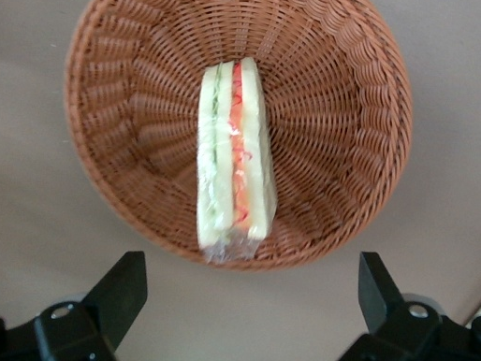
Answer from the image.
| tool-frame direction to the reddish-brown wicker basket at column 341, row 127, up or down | up |
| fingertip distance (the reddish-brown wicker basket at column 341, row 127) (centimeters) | 19.9 |
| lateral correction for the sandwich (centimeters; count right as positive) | -2.4 |
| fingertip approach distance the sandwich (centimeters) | 11.0 |
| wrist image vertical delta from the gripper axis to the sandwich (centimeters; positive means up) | 2.3 |
